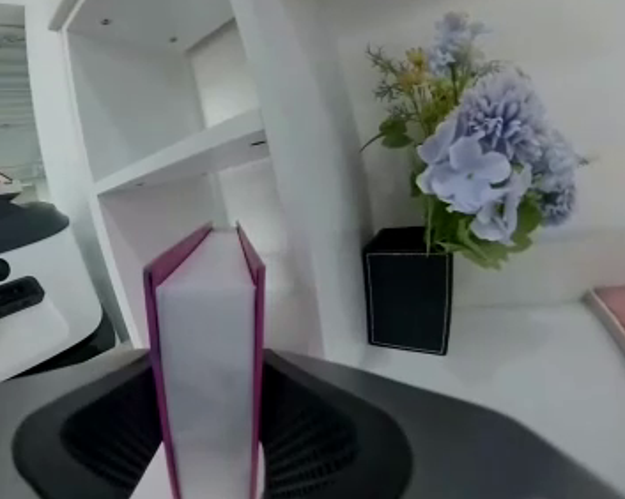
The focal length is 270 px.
What is the depth separation between the point at x=68, y=57 and the point at x=135, y=32, the farther of the two? Roughly is fine.
76mm
Of the black square pot at x=409, y=291 and the point at x=66, y=289, is the latter farther from the camera? Yes or no?
yes
How far away from the viewer does the point at x=466, y=190 sit? Roughly is fine.
158mm
How far away from the viewer does the point at x=185, y=225 sit? Roughly is fine.
387mm
how far apart the point at x=466, y=190 and the black square pot at x=409, y=291
Roughly is fine.
160mm
Give the 3D distance separating the point at x=135, y=32 and the point at x=156, y=6. Roughly is fine.
66mm
